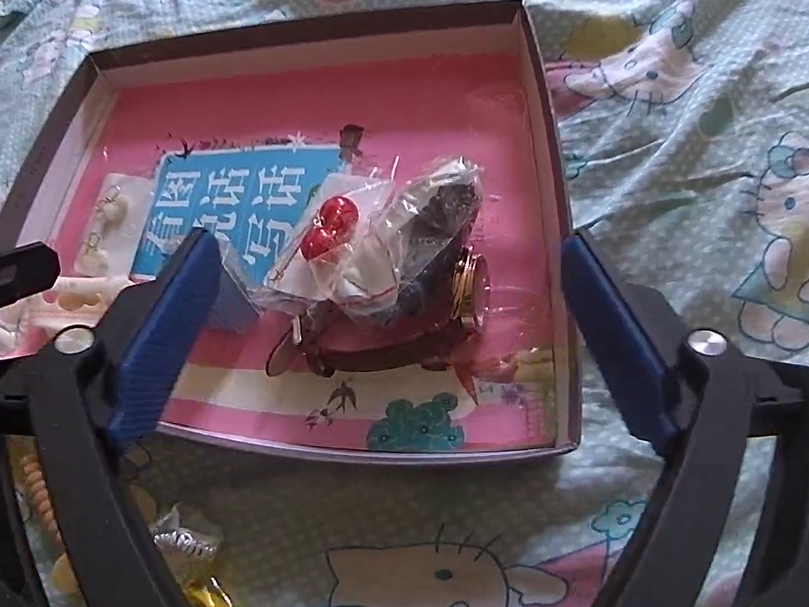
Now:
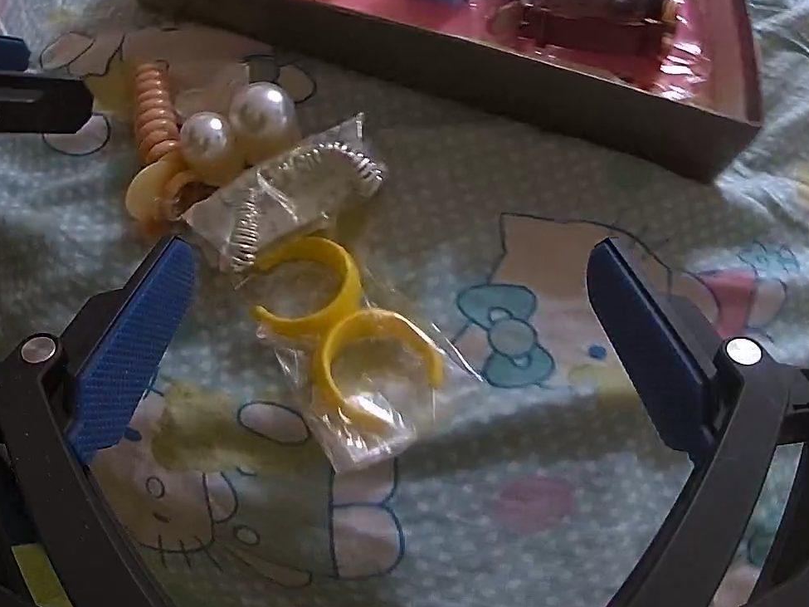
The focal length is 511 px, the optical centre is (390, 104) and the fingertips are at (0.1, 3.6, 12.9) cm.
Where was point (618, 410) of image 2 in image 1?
out of view
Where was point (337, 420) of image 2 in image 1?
out of view
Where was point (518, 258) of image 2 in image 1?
[350, 583]
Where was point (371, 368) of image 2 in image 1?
out of view
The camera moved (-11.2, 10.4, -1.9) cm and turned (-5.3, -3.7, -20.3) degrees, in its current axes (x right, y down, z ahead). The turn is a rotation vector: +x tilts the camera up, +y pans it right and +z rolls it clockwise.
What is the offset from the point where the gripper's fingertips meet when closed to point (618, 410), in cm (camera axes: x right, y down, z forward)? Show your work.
Same point in image 1: out of view, so can't triangulate
Estimated depth ≈ 12.5 cm
Right of the camera ≈ 7.0 cm
Down from the camera ≈ 9.4 cm
From the fingertips = (right, down, depth) − fingertips = (7.0, 9.4, 12.5) − (0.1, 3.6, 12.9) = (6.9, 5.8, -0.4) cm
Between the fingers? no
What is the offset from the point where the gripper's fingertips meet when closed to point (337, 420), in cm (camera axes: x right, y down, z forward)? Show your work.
Same point in image 1: out of view, so can't triangulate
Estimated depth ≈ 11.9 cm
Right of the camera ≈ -1.4 cm
Down from the camera ≈ 8.6 cm
From the fingertips = (right, down, depth) − fingertips = (-1.4, 8.6, 11.9) − (0.1, 3.6, 12.9) = (-1.5, 5.0, -1.0) cm
Between the fingers? no
